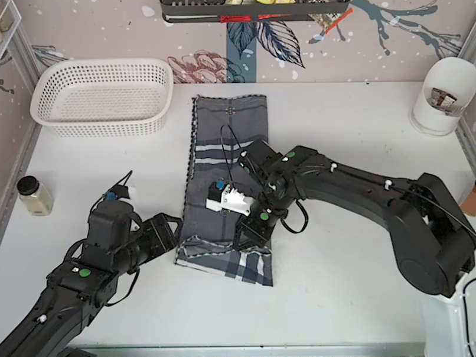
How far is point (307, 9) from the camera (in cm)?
92.3
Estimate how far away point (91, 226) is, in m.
0.643
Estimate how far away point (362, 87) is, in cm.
125.1
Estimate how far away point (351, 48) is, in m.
1.201
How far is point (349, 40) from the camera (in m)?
1.184
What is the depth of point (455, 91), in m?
1.081
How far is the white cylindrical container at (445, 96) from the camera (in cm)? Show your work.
Edge pixels: (422, 87), (468, 106)
Real span ~ 11.7 cm
Span in the image = sqrt((468 - 422)**2 + (106 - 87)**2) = 50 px
Focal length ~ 430 px
Distance from the camera = focal length * real span / span in the image = 430 * 11.7 / 50 = 100.6 cm
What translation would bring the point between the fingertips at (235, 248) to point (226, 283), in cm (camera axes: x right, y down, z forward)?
-1.8, 7.2, 0.3
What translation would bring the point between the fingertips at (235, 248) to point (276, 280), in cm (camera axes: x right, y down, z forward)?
8.6, 6.9, 1.2
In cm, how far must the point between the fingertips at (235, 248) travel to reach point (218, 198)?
12.7
